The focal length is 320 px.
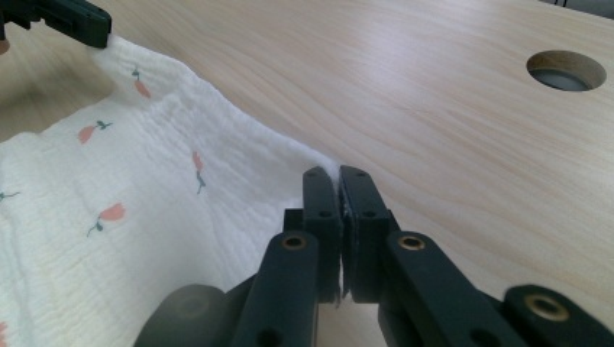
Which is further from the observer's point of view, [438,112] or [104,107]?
[104,107]

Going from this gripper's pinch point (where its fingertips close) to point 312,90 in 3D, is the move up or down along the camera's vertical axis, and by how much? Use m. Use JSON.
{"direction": "up", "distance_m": 0.073}

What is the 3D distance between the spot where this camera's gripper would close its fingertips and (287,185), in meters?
0.05

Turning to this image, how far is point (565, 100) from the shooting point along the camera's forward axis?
0.703 feet

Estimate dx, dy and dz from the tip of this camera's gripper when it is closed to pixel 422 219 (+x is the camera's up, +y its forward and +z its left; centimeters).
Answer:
(-1.9, 6.4, -5.6)

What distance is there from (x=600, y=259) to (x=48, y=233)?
313 millimetres

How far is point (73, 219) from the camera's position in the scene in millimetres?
205

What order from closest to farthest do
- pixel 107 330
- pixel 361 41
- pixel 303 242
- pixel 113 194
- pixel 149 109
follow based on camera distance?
1. pixel 303 242
2. pixel 107 330
3. pixel 113 194
4. pixel 149 109
5. pixel 361 41

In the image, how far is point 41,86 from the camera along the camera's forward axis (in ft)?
1.02

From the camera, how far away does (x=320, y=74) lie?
0.866ft

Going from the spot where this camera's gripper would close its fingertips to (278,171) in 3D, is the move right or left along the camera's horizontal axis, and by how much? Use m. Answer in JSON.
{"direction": "left", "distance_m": 0.023}

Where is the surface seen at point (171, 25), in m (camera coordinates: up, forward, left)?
(0.167, 0.352, 0.152)

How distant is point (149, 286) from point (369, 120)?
6.85 inches

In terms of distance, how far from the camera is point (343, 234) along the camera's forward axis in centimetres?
8.5

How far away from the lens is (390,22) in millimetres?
297

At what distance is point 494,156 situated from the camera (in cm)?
19.5

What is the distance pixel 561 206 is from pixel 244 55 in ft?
0.88

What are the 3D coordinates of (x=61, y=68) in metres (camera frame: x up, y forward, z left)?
(0.110, 0.327, 0.257)

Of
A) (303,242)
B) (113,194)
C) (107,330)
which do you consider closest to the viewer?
(303,242)

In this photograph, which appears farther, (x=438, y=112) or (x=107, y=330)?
(x=438, y=112)

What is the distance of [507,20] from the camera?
0.28 meters

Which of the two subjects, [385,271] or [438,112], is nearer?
[385,271]

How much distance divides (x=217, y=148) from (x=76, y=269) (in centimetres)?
10.9

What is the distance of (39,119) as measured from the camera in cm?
27.9

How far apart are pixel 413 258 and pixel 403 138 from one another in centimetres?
16.1

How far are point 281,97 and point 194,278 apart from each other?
0.15 m

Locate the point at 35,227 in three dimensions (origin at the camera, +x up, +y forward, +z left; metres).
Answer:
(-0.036, 0.205, 0.178)
